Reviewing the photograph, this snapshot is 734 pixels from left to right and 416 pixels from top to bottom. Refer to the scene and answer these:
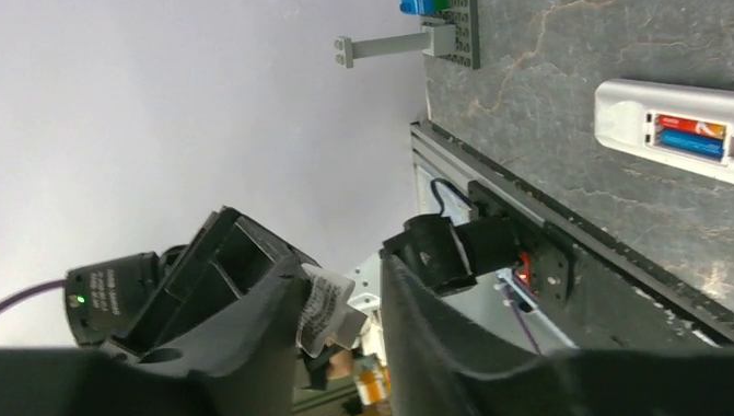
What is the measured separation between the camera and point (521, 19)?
0.439m

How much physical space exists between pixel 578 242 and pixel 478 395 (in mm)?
446

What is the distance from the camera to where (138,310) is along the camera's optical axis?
0.278 metres

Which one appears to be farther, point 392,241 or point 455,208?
point 455,208

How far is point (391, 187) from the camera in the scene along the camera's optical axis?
2.738ft

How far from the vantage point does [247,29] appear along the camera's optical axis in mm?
654

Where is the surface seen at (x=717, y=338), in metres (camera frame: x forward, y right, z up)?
(0.335, 0.241, -0.090)

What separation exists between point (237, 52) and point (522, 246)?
462 mm

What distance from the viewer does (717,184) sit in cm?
30.0

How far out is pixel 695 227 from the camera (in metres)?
0.323

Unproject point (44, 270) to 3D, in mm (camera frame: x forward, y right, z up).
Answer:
(713, -507, -99)

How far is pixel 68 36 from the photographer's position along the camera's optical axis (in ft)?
1.947

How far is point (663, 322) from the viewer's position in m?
0.372

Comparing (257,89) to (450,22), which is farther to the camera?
(257,89)

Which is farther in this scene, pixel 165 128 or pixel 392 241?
pixel 165 128

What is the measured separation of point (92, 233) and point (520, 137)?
0.634m

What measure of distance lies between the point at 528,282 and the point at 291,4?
1.585 feet

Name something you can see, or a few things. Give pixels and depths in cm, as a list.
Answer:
- red-orange battery [692,126]: 28.3 cm
